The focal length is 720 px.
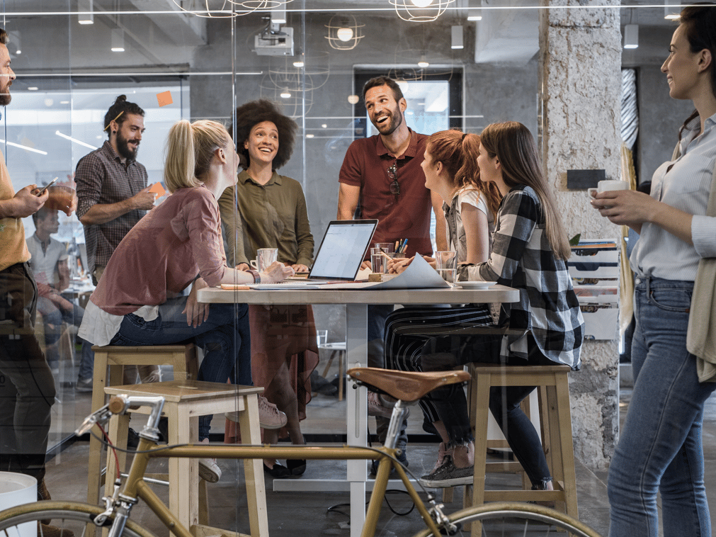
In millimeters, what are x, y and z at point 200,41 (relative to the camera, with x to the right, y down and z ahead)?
(-509, -732, 2326)

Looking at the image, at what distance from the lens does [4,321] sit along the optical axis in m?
2.44

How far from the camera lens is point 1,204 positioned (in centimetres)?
236

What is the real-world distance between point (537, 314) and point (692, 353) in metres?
0.76

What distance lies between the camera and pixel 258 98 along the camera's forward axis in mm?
2518

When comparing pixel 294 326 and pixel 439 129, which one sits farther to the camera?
pixel 439 129

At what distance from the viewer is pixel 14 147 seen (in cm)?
239

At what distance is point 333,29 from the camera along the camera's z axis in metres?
2.70

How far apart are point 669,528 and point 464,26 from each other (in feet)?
6.09

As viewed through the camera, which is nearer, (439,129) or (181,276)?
(181,276)

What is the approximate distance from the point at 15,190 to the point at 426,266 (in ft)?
4.55

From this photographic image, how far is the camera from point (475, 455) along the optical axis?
2.32 metres

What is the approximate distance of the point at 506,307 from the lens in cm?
232

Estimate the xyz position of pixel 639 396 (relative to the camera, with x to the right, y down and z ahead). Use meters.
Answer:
(0.66, 0.30, 1.71)

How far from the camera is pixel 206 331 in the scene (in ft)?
7.32

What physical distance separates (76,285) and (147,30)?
0.86 metres

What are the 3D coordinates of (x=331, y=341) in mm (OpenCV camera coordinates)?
(-82, 227, 2259)

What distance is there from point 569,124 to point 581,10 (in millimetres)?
401

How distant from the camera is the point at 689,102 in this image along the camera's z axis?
2.08m

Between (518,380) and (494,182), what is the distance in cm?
69
